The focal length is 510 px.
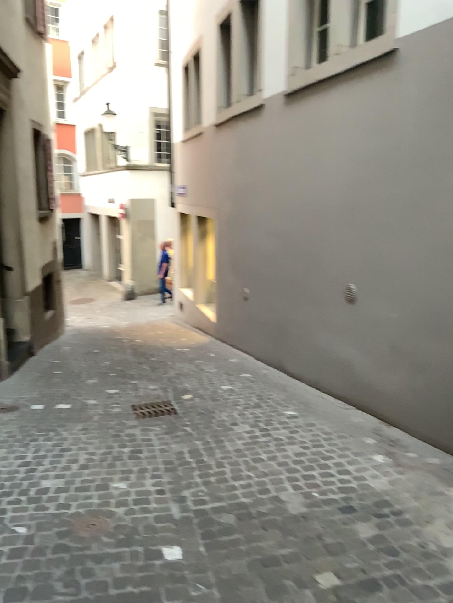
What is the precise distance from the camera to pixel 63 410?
173 inches

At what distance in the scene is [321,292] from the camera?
475cm

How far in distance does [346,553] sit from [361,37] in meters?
3.61

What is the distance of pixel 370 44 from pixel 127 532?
12.0 feet

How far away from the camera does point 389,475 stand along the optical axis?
3.00 metres

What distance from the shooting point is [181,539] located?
242cm

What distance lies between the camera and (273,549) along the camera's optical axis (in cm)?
232

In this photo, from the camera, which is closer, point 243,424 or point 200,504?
point 200,504

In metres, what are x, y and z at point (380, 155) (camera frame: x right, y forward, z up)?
(1.15, 3.77, 1.04)

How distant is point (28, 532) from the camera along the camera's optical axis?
8.04 feet

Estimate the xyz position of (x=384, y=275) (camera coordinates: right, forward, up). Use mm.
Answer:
(1202, 3818, 146)

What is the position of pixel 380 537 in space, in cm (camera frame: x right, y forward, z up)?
(72, 237, -114)

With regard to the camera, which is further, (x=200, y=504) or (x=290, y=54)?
(x=290, y=54)

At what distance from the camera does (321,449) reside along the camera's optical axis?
11.2 ft

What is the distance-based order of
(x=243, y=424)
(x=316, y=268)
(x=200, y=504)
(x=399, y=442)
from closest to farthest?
1. (x=200, y=504)
2. (x=399, y=442)
3. (x=243, y=424)
4. (x=316, y=268)

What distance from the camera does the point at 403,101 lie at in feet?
11.4

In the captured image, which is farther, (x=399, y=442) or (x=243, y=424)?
(x=243, y=424)

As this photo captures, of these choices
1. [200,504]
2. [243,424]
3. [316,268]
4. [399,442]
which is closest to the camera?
[200,504]

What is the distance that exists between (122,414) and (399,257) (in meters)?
2.57

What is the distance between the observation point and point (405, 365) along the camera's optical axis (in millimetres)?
3645

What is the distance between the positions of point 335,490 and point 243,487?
0.52 m

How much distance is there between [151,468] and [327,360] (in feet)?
6.97

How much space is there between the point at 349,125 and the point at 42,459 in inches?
134
